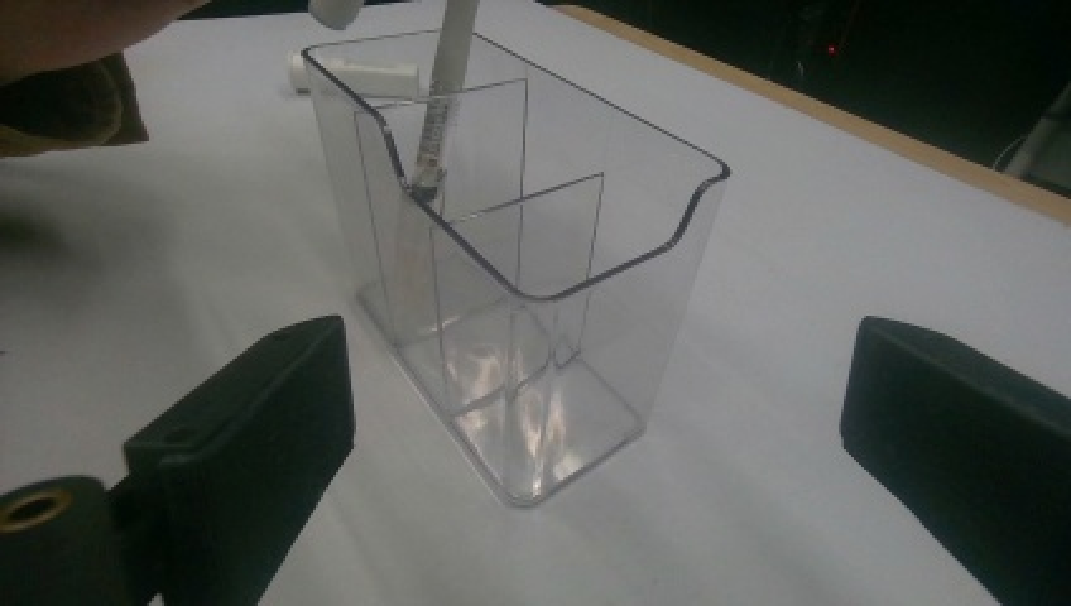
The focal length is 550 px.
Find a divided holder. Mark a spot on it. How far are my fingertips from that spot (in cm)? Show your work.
Where the fingertips would meet: at (578, 334), depth: about 11.2 cm
Divided holder: at (559, 246), depth: about 17.2 cm
Forward = object depth - fingertip depth = 17.2 - 11.2 = 6.0 cm
Right of the fingertips: about -0.1 cm
Down from the fingertips: about -2.4 cm
Straight-line distance = sqrt(forward^2 + right^2 + down^2) = sqrt(6.0^2 + (-0.1)^2 + (-2.4)^2) = 6.5 cm
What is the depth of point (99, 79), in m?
0.227
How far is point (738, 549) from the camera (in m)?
0.165
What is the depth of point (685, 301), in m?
0.150
